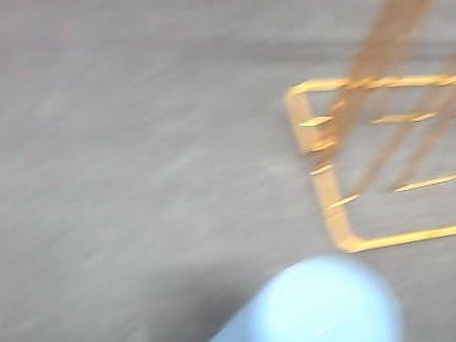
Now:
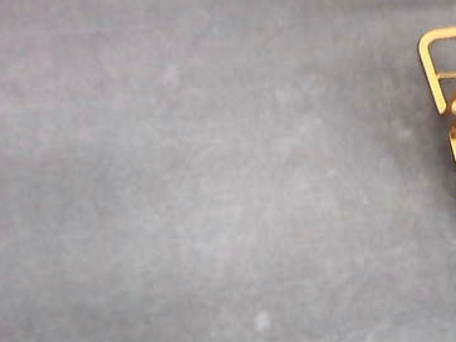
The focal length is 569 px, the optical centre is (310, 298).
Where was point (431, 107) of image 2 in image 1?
[302, 147]
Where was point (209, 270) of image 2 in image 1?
[85, 289]
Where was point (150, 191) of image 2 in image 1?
[24, 212]
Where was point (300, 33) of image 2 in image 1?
[180, 76]
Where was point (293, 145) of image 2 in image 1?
[173, 174]
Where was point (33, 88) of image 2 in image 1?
out of view
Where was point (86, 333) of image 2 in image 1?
out of view
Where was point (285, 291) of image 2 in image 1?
[164, 308]
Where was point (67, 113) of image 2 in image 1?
out of view
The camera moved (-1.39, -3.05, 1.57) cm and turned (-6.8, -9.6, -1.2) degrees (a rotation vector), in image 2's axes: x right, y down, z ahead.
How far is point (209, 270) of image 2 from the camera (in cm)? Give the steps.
In image 1: (85, 289)
Lens distortion: small
With the camera's turn undone = (85, 289) rotated by (6.8, 9.6, 1.2) degrees = (189, 219)
Disparity in y = 219 - 270 = -51 px
Pixels from centre = 219 - 298 = -79 px
Depth = (focal length * move down - pixels from centre * move ahead) / disparity = (569 * (-3.05) - (-79) * 1.57) / (-51) = (-1735.45 - (-124.03)) / (-51) = -1611.42 / (-51) = 31.6 cm
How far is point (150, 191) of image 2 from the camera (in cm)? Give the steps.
In image 1: (24, 212)
Lens distortion: small
With the camera's turn undone = (24, 212) rotated by (6.8, 9.6, 1.2) degrees = (132, 145)
Disparity in y = 145 - 191 = -46 px
Pixels from centre = 145 - 298 = -153 px
Depth = (focal length * move down - pixels from centre * move ahead) / disparity = (569 * (-3.05) - (-153) * 1.57) / (-46) = (-1735.45 - (-240.21)) / (-46) = -1495.24 / (-46) = 32.5 cm
